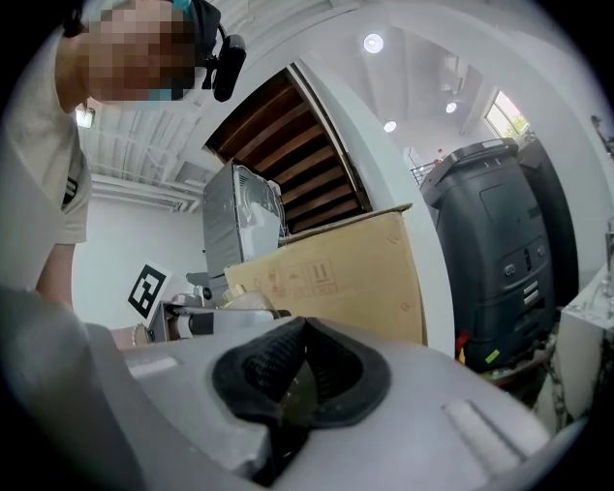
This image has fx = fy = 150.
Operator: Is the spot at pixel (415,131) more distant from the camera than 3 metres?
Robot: yes
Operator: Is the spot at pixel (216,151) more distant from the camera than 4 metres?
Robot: no
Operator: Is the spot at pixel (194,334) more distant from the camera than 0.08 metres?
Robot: yes
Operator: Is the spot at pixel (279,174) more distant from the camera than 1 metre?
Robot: yes
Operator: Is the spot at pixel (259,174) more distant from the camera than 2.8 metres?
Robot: no
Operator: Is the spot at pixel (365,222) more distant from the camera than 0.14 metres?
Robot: yes
